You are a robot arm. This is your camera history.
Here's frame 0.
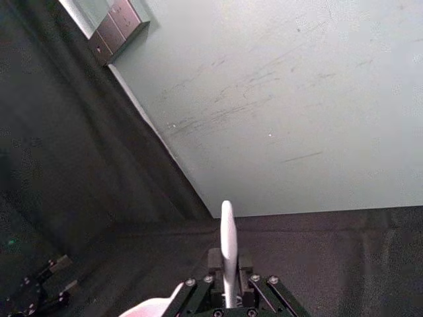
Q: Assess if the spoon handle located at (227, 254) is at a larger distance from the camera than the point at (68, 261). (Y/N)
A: N
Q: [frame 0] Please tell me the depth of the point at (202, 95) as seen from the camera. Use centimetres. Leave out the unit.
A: 78.2
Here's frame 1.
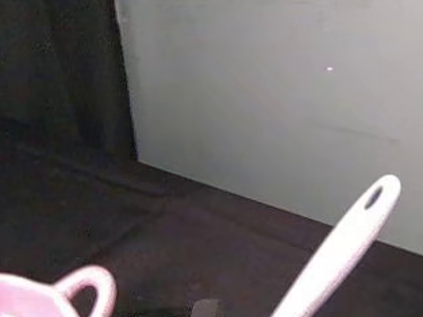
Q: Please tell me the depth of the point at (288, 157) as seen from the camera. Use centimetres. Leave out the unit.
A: 85.7
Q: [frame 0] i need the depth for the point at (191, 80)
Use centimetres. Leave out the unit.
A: 76.9
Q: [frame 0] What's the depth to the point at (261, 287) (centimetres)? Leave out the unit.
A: 12.2
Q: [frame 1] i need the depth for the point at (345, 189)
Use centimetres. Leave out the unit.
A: 81.3
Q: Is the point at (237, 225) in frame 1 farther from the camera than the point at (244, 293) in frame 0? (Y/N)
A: Y
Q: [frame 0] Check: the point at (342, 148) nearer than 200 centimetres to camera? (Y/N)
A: Y
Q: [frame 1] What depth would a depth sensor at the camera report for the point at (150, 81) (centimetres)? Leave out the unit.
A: 98.6
